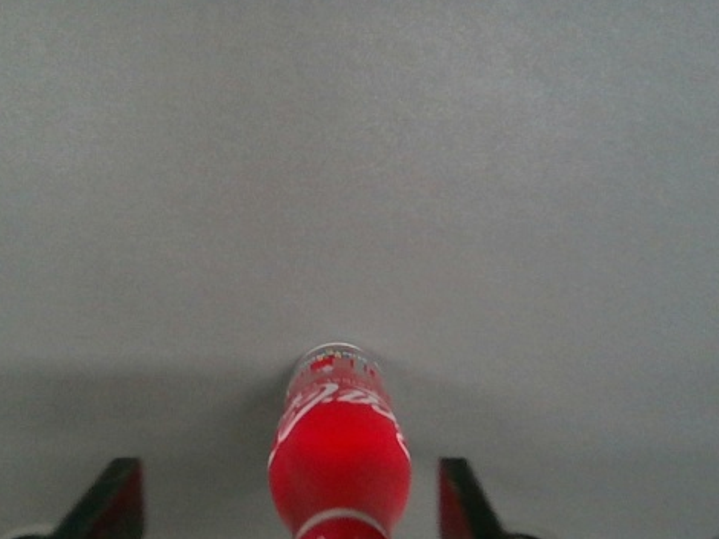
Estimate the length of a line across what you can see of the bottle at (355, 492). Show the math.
Physical span ≈ 4.5 cm
Opposite edges: (271, 492), (407, 492)
Span in the image = 407 - 271 = 136 px
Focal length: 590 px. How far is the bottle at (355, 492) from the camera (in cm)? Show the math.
Distance = focal length × physical span / span in the image = 590 × 4.5 / 136 = 19.5 cm
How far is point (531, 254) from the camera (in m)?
0.314
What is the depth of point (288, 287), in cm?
31.6
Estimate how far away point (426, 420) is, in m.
0.322
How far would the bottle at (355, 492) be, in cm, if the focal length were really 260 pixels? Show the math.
Distance = focal length × physical span / span in the image = 260 × 4.5 / 136 = 8.6 cm
